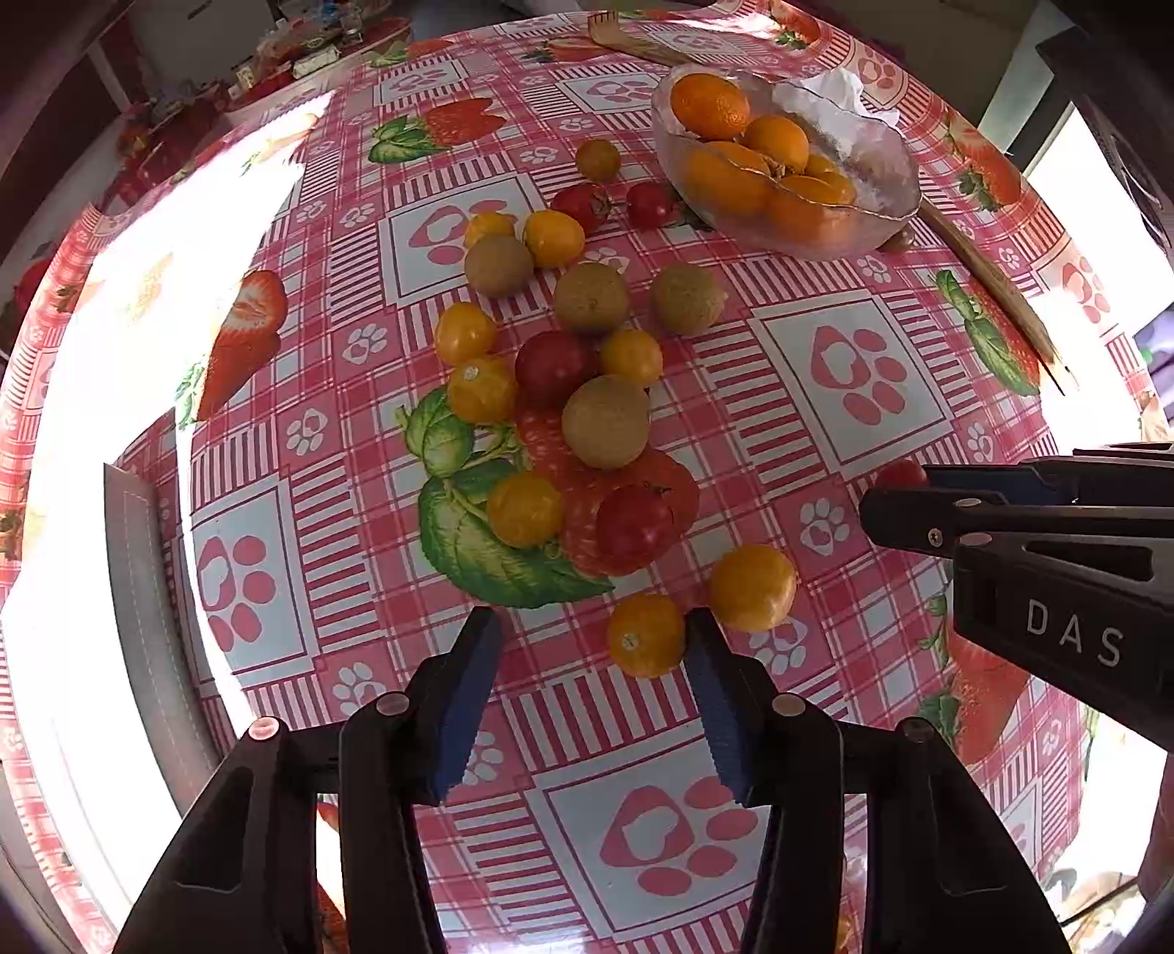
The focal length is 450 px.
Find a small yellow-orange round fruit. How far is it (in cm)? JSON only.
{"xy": [646, 635], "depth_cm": 10.8}
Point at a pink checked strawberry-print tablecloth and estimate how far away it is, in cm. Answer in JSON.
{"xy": [843, 456], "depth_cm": 14.0}
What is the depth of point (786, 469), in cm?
13.8
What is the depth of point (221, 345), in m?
0.156
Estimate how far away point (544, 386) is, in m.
0.130
